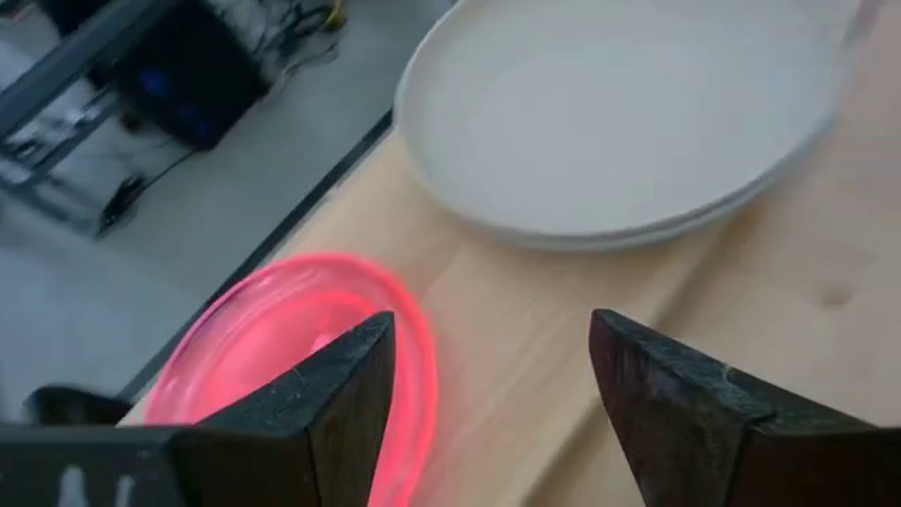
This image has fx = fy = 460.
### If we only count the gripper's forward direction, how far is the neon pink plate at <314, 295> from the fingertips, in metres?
0.121 metres

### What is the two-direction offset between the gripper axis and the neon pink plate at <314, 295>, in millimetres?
left 83 millimetres, down 44 millimetres

